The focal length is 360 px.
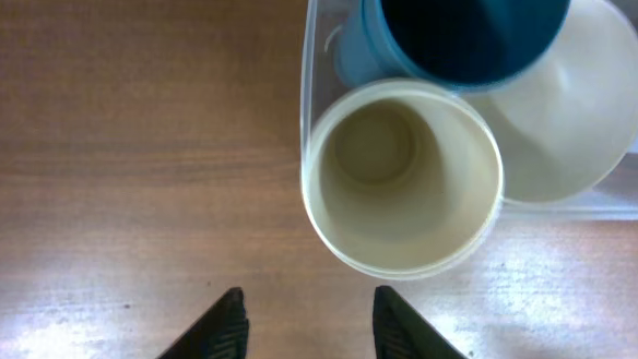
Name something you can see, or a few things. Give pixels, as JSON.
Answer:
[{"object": "cream cup", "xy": [402, 178]}]

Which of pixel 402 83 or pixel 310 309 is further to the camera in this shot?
pixel 310 309

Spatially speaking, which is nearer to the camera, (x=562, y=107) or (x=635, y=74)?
(x=635, y=74)

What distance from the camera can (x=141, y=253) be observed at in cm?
36.8

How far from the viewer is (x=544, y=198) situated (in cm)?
30.2

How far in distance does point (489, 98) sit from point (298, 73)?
187 millimetres

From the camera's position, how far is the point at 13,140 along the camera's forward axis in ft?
1.107

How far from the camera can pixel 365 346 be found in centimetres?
40.9

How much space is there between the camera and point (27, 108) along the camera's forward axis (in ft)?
1.095

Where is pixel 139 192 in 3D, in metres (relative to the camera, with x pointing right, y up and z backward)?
(-0.183, -0.013, -0.357)

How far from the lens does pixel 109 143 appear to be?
346 mm

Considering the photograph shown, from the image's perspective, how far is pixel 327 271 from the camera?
389 millimetres

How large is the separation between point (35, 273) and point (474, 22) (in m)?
0.458

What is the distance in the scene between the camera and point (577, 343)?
43.4cm

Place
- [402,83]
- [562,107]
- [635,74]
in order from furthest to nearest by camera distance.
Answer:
[562,107]
[635,74]
[402,83]

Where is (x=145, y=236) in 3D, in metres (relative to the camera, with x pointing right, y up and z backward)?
(-0.180, -0.059, -0.365)

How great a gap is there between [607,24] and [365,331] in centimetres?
36.6

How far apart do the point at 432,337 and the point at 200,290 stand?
36.0 cm
